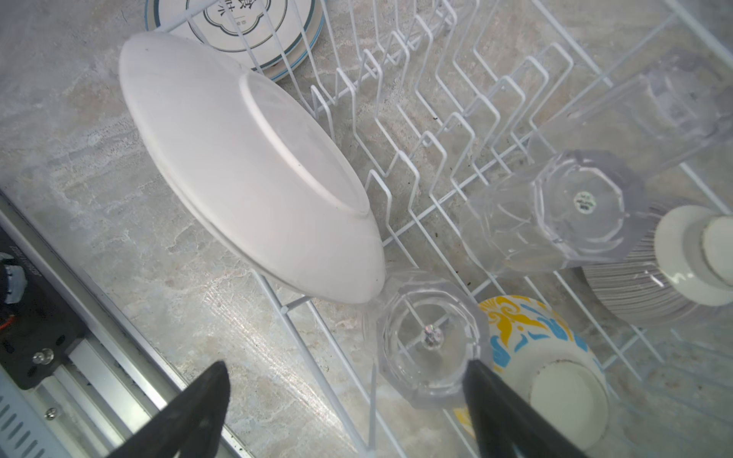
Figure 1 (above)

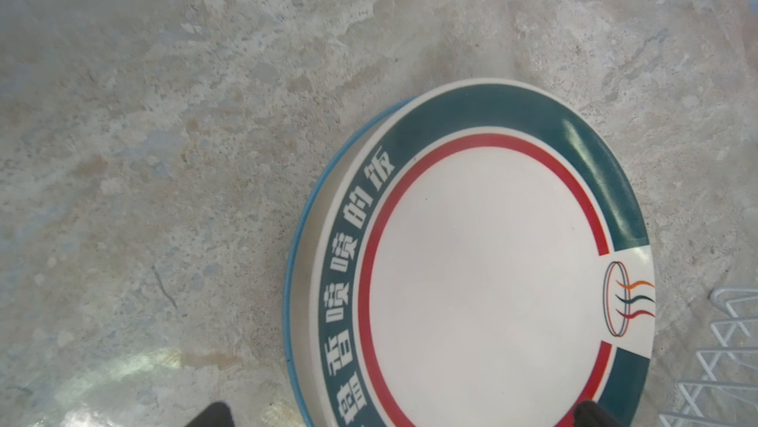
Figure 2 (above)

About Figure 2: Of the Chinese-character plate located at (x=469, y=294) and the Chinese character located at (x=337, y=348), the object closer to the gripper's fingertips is the Chinese character.
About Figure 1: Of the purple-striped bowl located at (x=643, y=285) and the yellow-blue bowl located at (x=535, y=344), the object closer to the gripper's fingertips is the yellow-blue bowl.
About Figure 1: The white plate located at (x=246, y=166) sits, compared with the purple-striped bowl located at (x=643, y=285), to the left in the photo.
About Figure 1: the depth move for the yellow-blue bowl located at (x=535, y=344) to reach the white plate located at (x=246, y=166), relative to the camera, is closer
